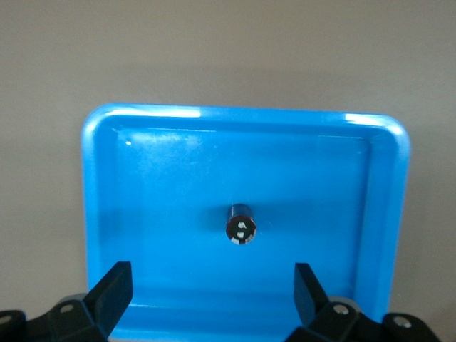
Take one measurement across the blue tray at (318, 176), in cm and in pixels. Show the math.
Real span ~ 32.9 cm
Opposite edges: (85, 220), (397, 231)
Apparent span = sqrt((397 - 85)**2 + (231 - 220)**2) = 312 px
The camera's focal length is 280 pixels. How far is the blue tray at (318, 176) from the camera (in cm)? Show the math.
Distance = focal length * real span / apparent span = 280 * 32.9 / 312 = 29.5 cm
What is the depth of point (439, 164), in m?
0.31
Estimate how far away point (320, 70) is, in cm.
29.2
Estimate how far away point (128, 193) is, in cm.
31.1
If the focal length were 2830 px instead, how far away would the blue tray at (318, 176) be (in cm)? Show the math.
Distance = focal length * real span / apparent span = 2830 * 32.9 / 312 = 298.4 cm
